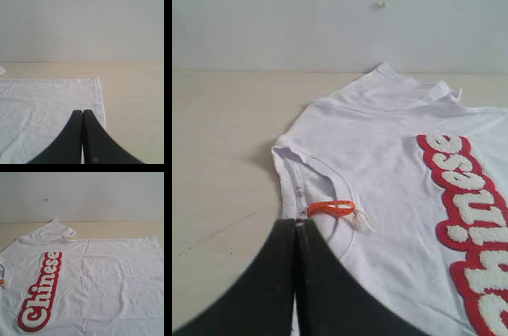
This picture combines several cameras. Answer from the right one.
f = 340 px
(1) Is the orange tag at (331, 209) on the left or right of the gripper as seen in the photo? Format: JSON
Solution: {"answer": "right"}
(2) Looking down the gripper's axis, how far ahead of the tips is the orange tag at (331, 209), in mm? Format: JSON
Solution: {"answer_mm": 213}
